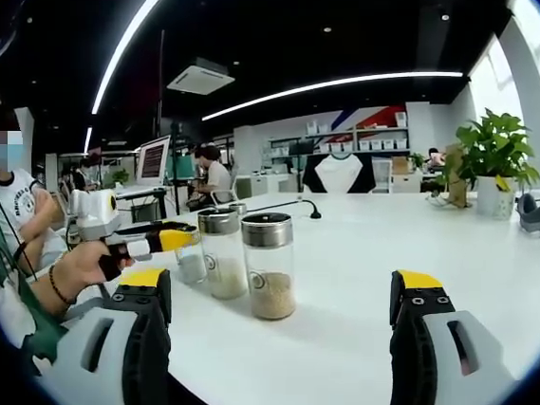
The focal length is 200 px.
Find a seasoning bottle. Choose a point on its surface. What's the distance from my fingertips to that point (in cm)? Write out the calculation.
Where the fingertips would meet: pixel (297, 265), depth ≈ 12.8 cm
Seasoning bottle: pixel (267, 230), depth ≈ 18.2 cm
Ahead = object depth − fingertip depth = 18.2 − 12.8 = 5.4 cm
Right of the fingertips ≈ -2.4 cm
Down from the fingertips ≈ -1.1 cm
Distance = √(ahead² + right² + down²) = √(5.4² + (-2.4)² + (-1.1)²) = 6.0 cm
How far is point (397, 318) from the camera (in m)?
0.069
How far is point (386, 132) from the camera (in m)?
4.489
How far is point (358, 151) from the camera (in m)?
4.835
